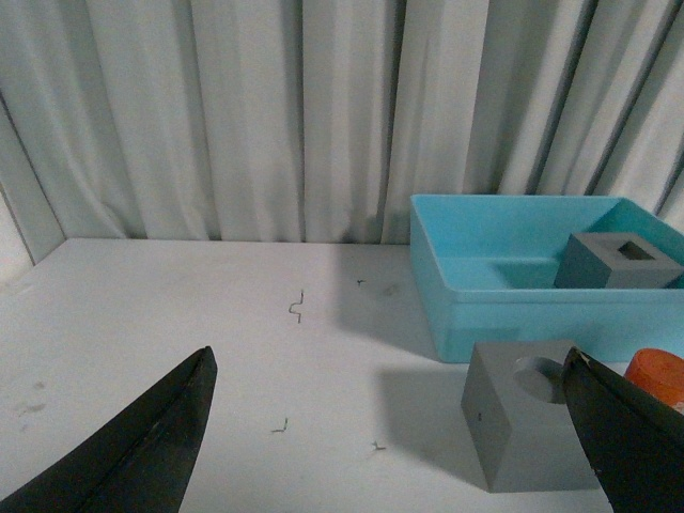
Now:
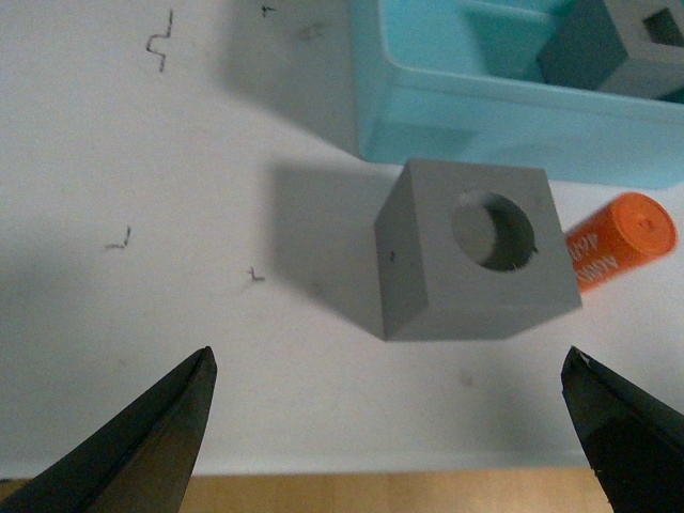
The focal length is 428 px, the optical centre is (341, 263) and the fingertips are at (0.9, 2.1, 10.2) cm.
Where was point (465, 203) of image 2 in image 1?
[523, 368]
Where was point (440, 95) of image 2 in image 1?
[488, 305]
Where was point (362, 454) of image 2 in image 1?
out of view
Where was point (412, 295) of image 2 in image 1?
[499, 432]
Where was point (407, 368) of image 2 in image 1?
[513, 508]
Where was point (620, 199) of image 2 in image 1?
[639, 352]
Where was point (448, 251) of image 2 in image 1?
[518, 394]
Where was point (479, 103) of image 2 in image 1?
[516, 307]
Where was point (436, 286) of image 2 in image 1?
[515, 415]
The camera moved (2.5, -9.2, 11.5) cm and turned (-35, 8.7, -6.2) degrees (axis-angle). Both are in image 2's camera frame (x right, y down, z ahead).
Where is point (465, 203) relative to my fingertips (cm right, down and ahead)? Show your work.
Same point in image 1: (523, 368)
Lens distortion: small
With the camera's turn undone = (523, 368) rotated by (35, -8.7, 6.2) degrees = (455, 114)
Disparity in y = 114 - 203 = -89 px
Pixels from centre = 114 - 263 = -149 px
Depth = (focal length × move down - pixels from centre × move ahead) / disparity = (428 × (-9.2) - (-149) × 11.5) / (-89) = (-3937.6 - (-1713.5)) / (-89) = -2224.1 / (-89) = 25.0 cm
Right of the camera = (x - centre x) × depth / focal length = (465 - 341) × 25.0 / 428 = 7.2 cm
Down from the camera = (y - centre y) × depth / focal length = (203 - 263) × 25.0 / 428 = -3.5 cm
From the fingertips = (right, down, depth) - fingertips = (7.2, -3.5, 25.0) - (0.9, 2.1, 10.2) = (6.3, -5.6, 14.8) cm
If I closed now, would that point be between the fingertips? no
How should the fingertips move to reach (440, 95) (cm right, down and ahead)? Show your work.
Same point in image 1: (488, 305)
Lens distortion: small
With the camera's turn undone = (488, 305) rotated by (35, -8.7, 6.2) degrees = (440, 41)
Disparity in y = 41 - 95 = -54 px
Pixels from centre = 41 - 263 = -222 px
Depth = (focal length × move down - pixels from centre × move ahead) / disparity = (428 × (-9.2) - (-222) × 11.5) / (-54) = (-3937.6 - (-2553)) / (-54) = -1384.6 / (-54) = 25.6 cm
Right of the camera = (x - centre x) × depth / focal length = (440 - 341) × 25.6 / 428 = 5.9 cm
Down from the camera = (y - centre y) × depth / focal length = (95 - 263) × 25.6 / 428 = -10.0 cm
From the fingertips = (right, down, depth) - fingertips = (5.9, -10.0, 25.6) - (0.9, 2.1, 10.2) = (5.0, -12.1, 15.4) cm
If I closed now, would that point be between the fingertips? no
